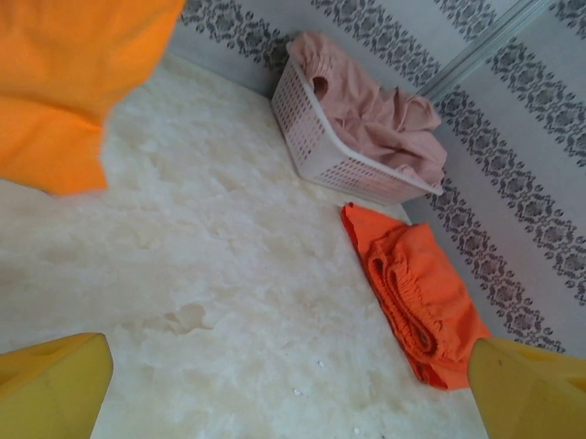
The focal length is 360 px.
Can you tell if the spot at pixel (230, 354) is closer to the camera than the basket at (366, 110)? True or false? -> true
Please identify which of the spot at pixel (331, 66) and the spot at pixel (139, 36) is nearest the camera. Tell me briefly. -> It's the spot at pixel (139, 36).
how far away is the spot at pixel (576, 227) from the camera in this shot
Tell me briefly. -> About 64.8cm.
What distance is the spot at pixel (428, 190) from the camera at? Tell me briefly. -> 65.9cm, roughly.
